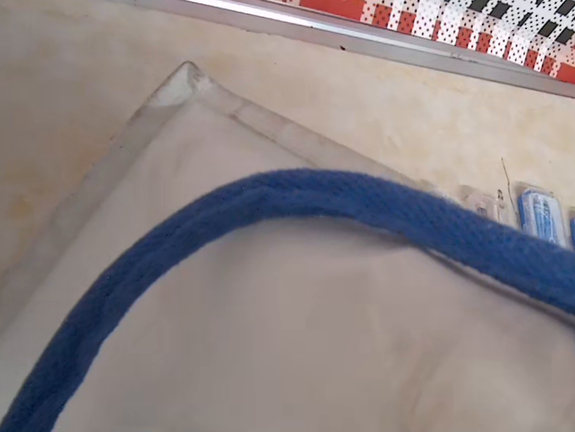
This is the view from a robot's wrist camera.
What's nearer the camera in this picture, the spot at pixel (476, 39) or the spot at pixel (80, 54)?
the spot at pixel (80, 54)

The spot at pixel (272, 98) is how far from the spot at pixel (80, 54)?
13.8 cm

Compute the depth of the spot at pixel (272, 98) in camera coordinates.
47.9 cm

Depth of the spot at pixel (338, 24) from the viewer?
56.8 cm

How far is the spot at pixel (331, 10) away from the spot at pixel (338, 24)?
1.9 cm

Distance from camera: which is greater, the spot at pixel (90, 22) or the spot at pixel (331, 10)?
the spot at pixel (331, 10)

